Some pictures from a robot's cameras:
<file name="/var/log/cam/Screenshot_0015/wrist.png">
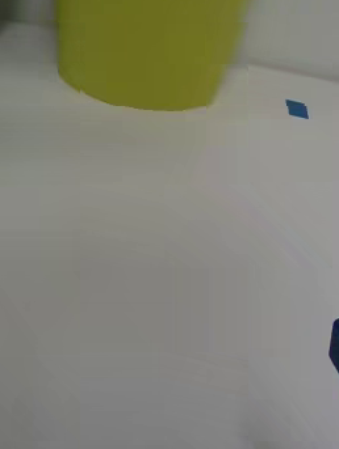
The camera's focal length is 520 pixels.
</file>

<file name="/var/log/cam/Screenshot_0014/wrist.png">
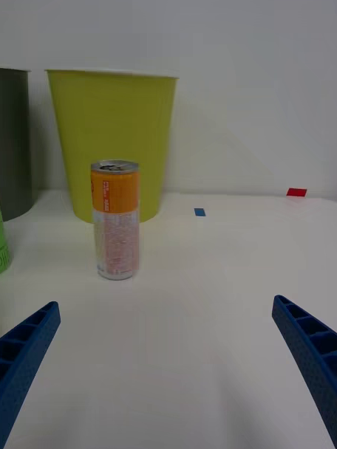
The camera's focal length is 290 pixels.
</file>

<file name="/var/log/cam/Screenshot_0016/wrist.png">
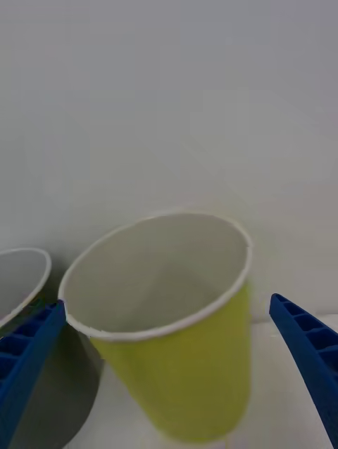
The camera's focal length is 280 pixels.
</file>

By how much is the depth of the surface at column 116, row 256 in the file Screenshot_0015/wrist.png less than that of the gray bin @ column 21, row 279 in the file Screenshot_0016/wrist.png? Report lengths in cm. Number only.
13.3

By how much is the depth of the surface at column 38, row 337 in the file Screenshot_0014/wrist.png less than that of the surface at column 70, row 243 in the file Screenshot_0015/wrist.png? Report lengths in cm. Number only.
16.4

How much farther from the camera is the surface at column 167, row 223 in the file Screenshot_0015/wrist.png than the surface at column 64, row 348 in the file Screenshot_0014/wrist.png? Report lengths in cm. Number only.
6.1

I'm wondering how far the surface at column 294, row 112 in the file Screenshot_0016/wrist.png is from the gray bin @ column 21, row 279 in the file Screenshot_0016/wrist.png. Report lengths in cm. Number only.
43.1

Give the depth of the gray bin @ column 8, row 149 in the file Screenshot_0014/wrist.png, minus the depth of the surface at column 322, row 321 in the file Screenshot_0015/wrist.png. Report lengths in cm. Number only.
16.5

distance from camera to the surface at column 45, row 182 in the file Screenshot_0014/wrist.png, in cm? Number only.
61.4

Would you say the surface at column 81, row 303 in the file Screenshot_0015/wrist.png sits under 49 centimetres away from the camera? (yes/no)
Yes.

